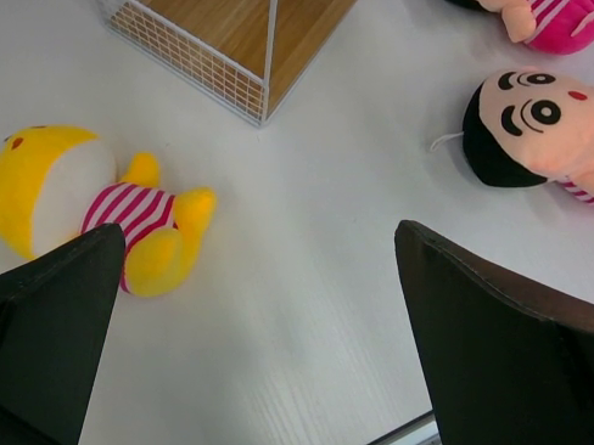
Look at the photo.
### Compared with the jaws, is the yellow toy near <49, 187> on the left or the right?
Left.

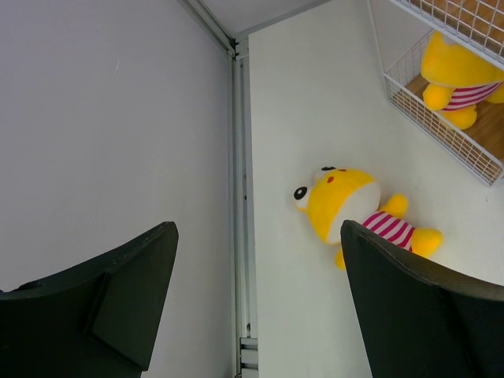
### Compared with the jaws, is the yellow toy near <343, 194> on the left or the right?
Right.

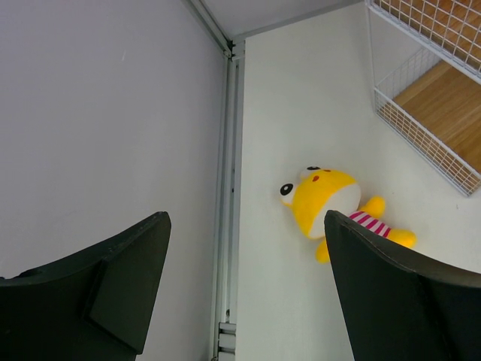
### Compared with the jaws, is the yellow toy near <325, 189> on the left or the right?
Right.

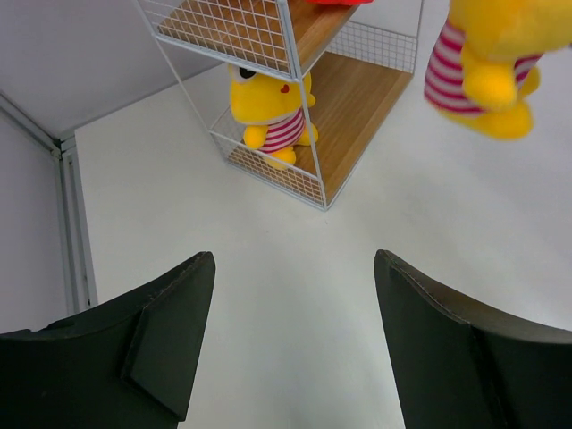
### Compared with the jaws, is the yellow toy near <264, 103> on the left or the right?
Left.

